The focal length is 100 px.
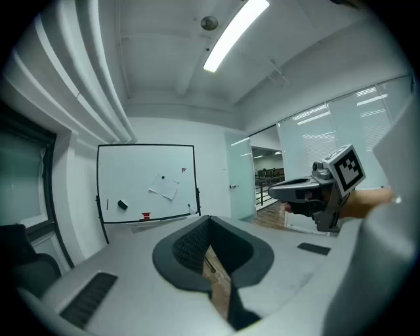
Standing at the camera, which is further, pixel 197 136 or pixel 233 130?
pixel 233 130

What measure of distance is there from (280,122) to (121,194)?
9.982 feet

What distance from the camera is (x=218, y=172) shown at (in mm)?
2172

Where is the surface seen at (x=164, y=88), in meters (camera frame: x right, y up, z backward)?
(-1.063, 1.890, -1.859)

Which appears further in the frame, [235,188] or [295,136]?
[235,188]

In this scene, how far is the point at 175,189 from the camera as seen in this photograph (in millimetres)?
1137

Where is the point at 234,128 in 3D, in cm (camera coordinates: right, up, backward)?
(71.1, 110.8, -262.3)

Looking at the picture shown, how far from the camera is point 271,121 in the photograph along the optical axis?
6.593 ft

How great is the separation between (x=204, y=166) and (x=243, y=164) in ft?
3.588

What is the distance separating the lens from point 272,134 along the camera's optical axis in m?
2.355

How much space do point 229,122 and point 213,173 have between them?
156.2 centimetres

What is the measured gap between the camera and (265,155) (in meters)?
3.035

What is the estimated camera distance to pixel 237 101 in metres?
2.648

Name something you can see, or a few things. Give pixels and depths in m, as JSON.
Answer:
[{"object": "paper", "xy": [164, 186], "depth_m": 1.082}]

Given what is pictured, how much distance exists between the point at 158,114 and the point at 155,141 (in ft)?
2.083

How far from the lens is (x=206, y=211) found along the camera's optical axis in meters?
1.955

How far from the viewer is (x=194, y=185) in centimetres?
124.9

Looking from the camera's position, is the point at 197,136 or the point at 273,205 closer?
the point at 197,136
